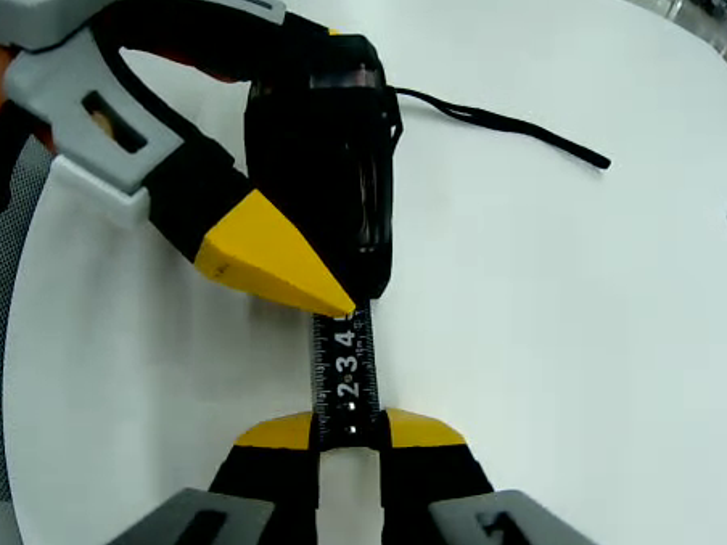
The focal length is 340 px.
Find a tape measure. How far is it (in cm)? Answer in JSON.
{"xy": [346, 405], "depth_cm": 10.9}
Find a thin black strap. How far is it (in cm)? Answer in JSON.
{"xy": [475, 116], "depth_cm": 17.8}
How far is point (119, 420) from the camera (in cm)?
12.2
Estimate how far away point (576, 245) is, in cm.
14.5
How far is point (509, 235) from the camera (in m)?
0.150
